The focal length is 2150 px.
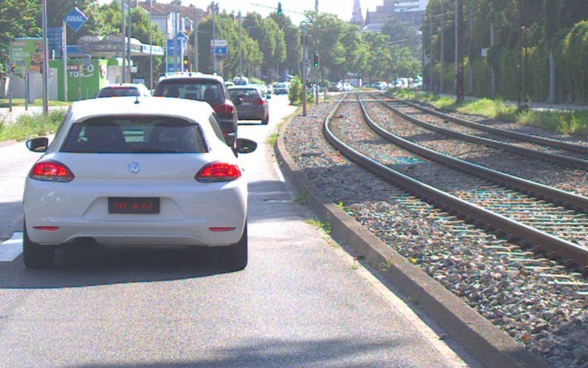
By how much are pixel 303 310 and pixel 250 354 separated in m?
2.17

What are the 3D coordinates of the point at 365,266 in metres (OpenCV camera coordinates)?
(0.54, 0.62, 16.44)

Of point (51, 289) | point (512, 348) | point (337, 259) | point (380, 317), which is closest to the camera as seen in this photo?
point (512, 348)

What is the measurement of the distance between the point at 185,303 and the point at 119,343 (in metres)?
2.07

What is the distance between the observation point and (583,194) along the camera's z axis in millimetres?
24375

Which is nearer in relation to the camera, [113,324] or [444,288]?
[113,324]

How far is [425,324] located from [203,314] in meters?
1.46

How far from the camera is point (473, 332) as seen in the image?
482 inches

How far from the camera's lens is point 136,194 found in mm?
15941

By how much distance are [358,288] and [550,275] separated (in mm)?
1335

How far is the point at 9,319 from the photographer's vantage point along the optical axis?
12944 millimetres

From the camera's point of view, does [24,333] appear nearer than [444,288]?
Yes

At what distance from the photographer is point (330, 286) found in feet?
49.6

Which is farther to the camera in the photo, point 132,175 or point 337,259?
point 337,259

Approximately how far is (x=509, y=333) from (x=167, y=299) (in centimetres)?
344

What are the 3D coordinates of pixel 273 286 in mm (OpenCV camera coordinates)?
(-148, 721, 15325)

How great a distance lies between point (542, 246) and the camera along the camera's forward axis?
650 inches

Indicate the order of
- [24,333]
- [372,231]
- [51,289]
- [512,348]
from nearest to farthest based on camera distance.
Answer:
[512,348]
[24,333]
[51,289]
[372,231]

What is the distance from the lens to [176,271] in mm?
16224

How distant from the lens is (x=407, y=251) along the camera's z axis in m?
16.3

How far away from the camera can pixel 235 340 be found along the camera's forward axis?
39.3ft

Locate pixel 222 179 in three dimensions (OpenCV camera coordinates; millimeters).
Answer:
(-535, -33, 16111)

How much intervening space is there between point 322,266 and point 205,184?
1.34m
